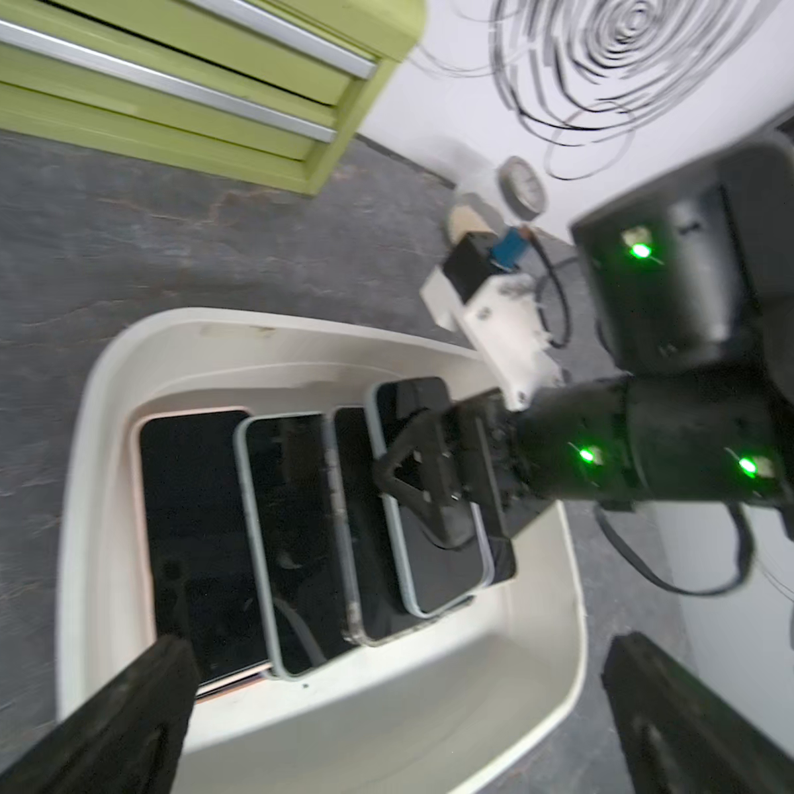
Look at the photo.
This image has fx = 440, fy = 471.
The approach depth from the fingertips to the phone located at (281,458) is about 17.9 centimeters.
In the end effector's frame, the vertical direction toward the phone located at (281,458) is down.
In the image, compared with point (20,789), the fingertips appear higher.
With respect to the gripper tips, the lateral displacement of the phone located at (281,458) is 7.6 centimeters left.
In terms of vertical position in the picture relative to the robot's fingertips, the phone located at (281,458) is further up.
